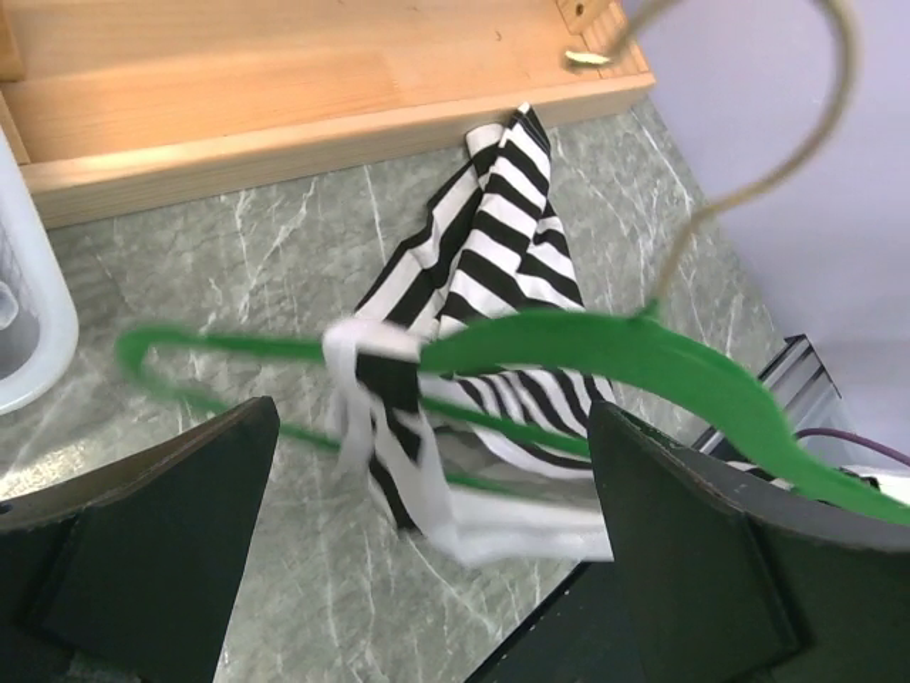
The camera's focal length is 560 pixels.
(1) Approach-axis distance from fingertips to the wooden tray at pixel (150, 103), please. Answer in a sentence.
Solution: Ignoring sideways offset, the wooden tray is ahead of the fingertips along the approach axis by 28.9 cm.
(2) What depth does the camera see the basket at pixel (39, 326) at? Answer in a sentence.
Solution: From where the picture was taken, the basket is about 24.5 cm away.
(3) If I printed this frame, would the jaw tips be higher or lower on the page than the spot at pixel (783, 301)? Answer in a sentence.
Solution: In the frame, the jaw tips appear lower than the spot at pixel (783, 301).
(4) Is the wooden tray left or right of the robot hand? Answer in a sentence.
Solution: Relative to my fingers, the wooden tray is on my left.
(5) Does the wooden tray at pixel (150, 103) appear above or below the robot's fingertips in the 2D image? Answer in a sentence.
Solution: In the 2D image, the wooden tray at pixel (150, 103) is above the robot's fingertips.
